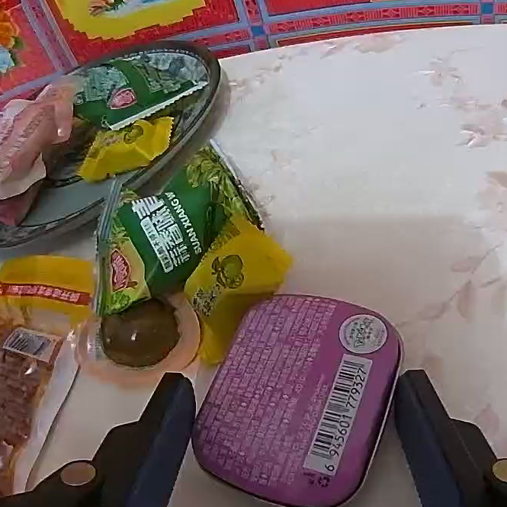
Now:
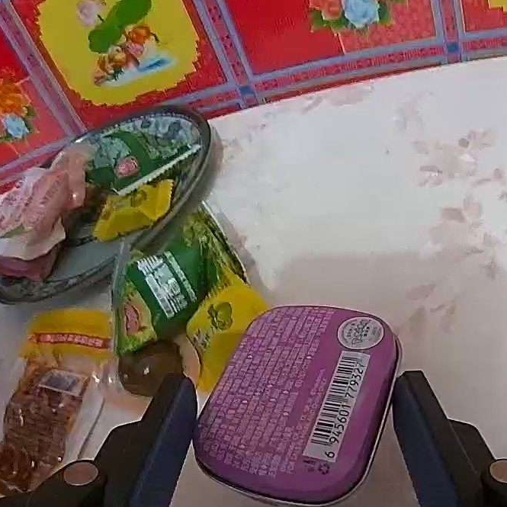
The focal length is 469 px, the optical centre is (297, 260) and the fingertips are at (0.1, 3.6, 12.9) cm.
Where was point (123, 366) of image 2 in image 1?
[107, 329]
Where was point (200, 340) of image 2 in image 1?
[202, 301]
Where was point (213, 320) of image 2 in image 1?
[218, 276]
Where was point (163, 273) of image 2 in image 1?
[163, 217]
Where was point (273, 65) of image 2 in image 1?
[291, 6]
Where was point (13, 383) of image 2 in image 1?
out of view
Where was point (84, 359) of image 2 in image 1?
[57, 317]
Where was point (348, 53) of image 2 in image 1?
[375, 1]
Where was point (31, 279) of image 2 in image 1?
[4, 222]
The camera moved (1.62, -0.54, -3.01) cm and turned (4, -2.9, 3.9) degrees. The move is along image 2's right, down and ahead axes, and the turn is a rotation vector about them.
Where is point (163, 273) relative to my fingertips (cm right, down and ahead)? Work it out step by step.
Match in image 1: (163, 217)
Lens distortion: small
With the camera's turn undone = (163, 217) rotated by (-4, 2.9, -3.9) degrees = (187, 258)
Shift in x = 187 - 163 = 24 px
Pixels from centre = 187 - 297 = -110 px
Depth = (focal length * move right - pixels from centre * move ahead) / shift = (469 * 1.62 - (-110) * (-3.01)) / 24 = (759.78 - 331.1) / 24 = 428.68 / 24 = 17.9 cm
Right of the camera: about -5.3 cm
Down from the camera: about 0.5 cm
From the fingertips = (right, down, depth) - fingertips = (-5.3, 0.5, 17.9) - (0.1, 3.6, 12.9) = (-5.4, -3.1, 5.0) cm
Would the fingertips close on that exact spot? no
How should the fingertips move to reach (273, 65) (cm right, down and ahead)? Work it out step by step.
Match in image 1: (291, 6)
Lens distortion: large, but it has little effect on this depth
With the camera's turn undone = (291, 6) rotated by (-4, 2.9, -3.9) degrees = (299, 47)
Shift in x = 299 - 273 = 26 px
Pixels from centre = 299 - 297 = 2 px
Depth = (focal length * move right - pixels from centre * move ahead) / shift = (469 * 1.62 - 2 * (-3.01)) / 26 = (759.78 - (-6.02)) / 26 = 765.8 / 26 = 29.5 cm
Right of the camera: about -1.6 cm
Down from the camera: about -13.1 cm
From the fingertips = (right, down, depth) - fingertips = (-1.6, -13.1, 29.5) - (0.1, 3.6, 12.9) = (-1.7, -16.7, 16.6) cm
Would the fingertips close on that exact spot? no
